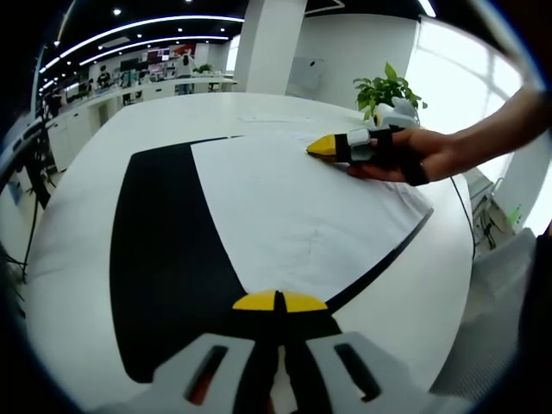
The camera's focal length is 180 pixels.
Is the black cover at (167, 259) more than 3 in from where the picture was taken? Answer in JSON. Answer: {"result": true}
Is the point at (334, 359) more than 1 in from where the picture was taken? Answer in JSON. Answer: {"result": true}
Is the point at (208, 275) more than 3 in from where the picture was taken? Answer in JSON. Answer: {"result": true}
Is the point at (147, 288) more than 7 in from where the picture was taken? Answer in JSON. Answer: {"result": false}
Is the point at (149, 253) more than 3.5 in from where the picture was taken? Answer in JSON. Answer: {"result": true}
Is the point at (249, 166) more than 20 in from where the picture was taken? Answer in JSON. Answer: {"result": false}
